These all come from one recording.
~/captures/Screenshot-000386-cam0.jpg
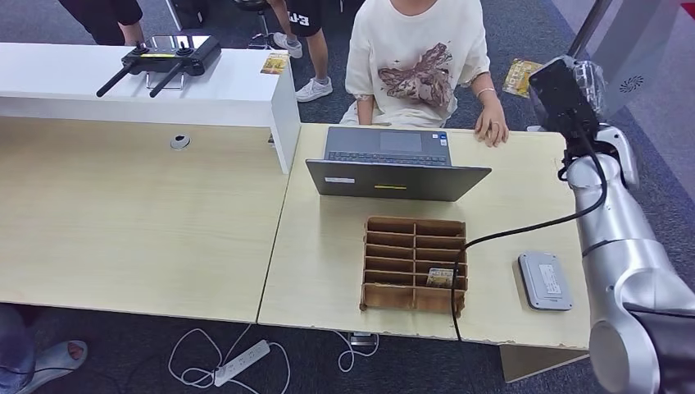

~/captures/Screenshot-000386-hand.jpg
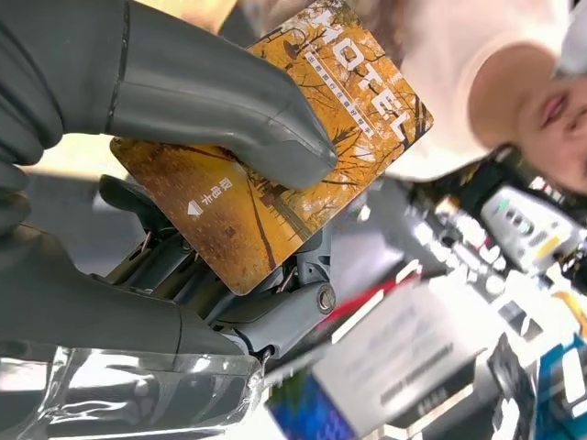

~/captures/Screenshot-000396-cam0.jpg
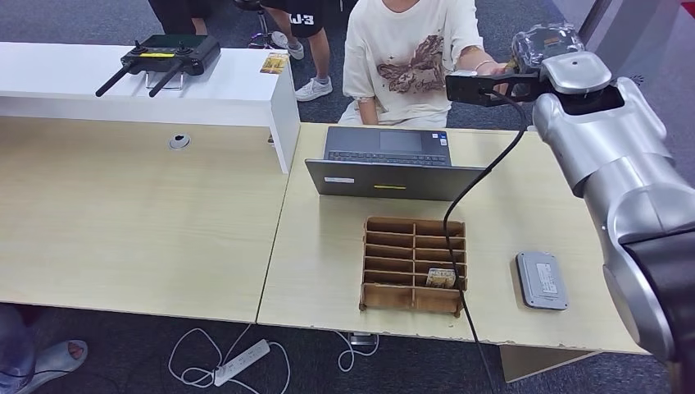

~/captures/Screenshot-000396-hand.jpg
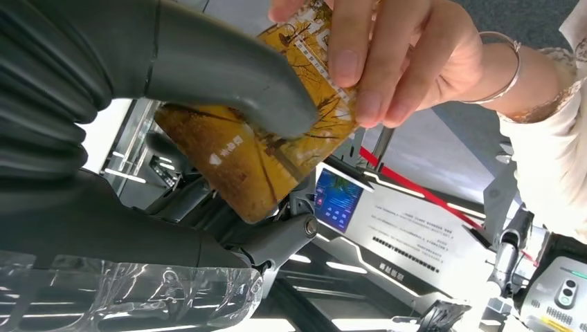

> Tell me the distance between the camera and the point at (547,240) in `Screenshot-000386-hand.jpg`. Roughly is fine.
approximately 163 cm
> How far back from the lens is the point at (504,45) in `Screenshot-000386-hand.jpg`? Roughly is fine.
approximately 61 cm
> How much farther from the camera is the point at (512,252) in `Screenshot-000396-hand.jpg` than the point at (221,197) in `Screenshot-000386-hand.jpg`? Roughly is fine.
145 cm
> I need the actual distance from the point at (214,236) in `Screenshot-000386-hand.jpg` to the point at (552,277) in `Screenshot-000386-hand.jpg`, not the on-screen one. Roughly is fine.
approximately 201 cm
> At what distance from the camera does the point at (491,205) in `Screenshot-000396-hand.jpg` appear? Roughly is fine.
approximately 273 cm
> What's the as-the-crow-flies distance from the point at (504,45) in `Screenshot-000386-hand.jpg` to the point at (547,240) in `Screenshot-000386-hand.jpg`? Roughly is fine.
approximately 132 cm
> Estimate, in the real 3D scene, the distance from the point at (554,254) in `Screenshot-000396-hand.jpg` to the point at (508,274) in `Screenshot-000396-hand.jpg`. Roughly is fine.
approximately 27 cm
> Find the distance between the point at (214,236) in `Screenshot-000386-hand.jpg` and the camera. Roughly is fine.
approximately 12 cm
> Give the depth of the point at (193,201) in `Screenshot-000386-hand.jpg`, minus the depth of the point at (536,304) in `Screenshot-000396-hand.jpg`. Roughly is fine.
-127 cm
